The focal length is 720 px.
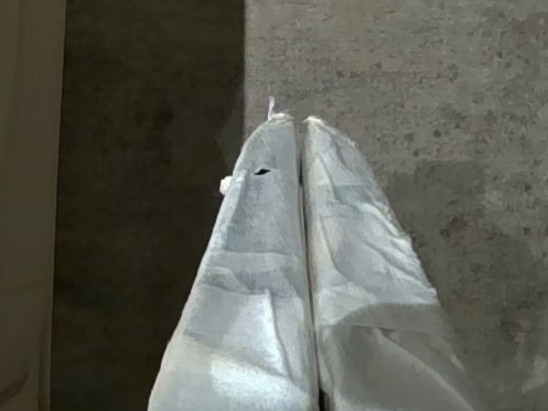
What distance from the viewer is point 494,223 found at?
63.9 centimetres

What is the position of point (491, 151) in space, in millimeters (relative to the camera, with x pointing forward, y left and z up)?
(643, -190, 47)

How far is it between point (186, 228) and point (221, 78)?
5.29 inches

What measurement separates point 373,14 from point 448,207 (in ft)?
0.60

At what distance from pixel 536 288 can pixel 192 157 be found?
1.051 feet

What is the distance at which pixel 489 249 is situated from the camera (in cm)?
63.7

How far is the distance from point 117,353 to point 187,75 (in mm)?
246

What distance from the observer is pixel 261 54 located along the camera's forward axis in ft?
2.06

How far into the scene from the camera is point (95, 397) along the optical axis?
0.60 m

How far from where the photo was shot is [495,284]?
636 millimetres

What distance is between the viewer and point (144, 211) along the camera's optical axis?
0.61 m

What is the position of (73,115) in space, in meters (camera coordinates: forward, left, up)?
(0.606, 0.174, 0.077)

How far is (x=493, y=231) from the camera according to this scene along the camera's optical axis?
63.9 centimetres

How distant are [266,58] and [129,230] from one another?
7.56 inches

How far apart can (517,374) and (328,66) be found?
1.026 ft

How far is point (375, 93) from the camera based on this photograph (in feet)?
2.09

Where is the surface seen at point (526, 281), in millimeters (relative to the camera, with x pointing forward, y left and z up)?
(639, -218, -66)

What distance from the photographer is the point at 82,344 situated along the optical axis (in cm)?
59.6
